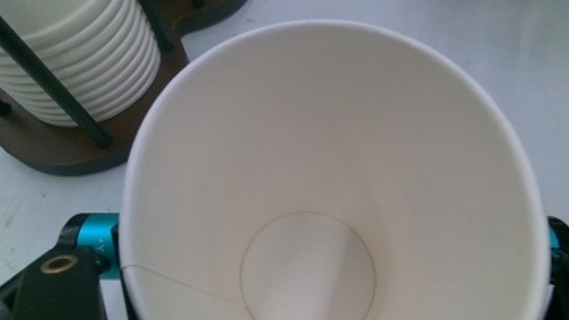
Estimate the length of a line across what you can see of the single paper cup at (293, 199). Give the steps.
Actual size ≈ 7.8 cm
Opposite edges: (123, 199), (539, 199)
Apparent size = 539 − 123 = 416 px
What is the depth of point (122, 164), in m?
0.171
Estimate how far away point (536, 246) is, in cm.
6.1
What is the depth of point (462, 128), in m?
0.074
